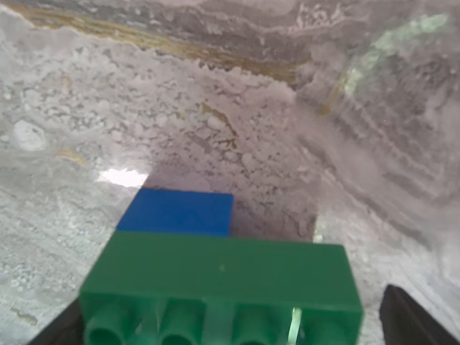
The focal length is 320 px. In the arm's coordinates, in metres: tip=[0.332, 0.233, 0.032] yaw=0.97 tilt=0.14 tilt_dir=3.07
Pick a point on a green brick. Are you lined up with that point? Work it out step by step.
Green brick: pixel (217, 274)
Where the gripper would land: (241, 306)
Offset right in the picture: about -0.005 m
Offset up in the picture: about 0.023 m
Picture right, in the arm's axes = (cos(yaw), sin(yaw)) = (cos(0.97), sin(0.97)) = (0.565, 0.825)
Picture up, in the arm's axes = (-sin(yaw), cos(yaw)) = (-0.825, 0.565)
Move = offset right * picture right + offset up * picture up = -0.005 * (0.565, 0.825) + 0.023 * (-0.825, 0.565) = (-0.022, 0.009) m
New position = tip + move = (0.332, 0.233) + (-0.022, 0.009) = (0.310, 0.242) m
Length of the move = sqrt((-0.022)^2 + 0.009^2) = 0.024 m
Lined up (within 0.02 m)? 0.024 >= 0.02, so no
